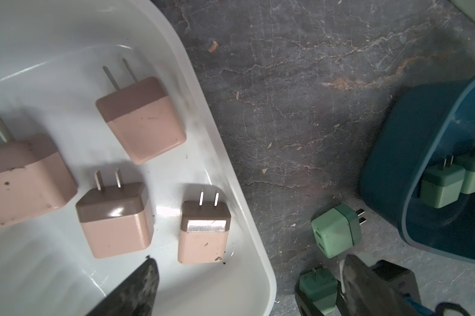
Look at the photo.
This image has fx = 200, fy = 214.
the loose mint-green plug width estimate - 2.1 in
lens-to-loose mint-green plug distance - 8.8 in
